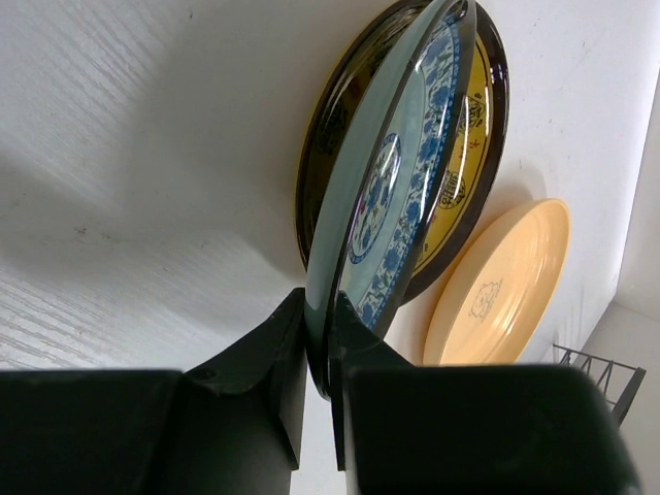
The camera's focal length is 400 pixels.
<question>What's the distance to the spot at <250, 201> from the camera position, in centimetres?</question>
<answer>15.4 cm.</answer>
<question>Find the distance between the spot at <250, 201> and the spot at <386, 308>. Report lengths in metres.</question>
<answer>0.093 m.</answer>
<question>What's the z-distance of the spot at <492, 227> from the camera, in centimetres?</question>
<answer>27.7 cm.</answer>
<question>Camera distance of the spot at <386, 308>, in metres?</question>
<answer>0.208 m.</answer>
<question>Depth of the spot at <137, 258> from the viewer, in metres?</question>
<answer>0.133 m.</answer>
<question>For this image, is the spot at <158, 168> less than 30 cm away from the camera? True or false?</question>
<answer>True.</answer>
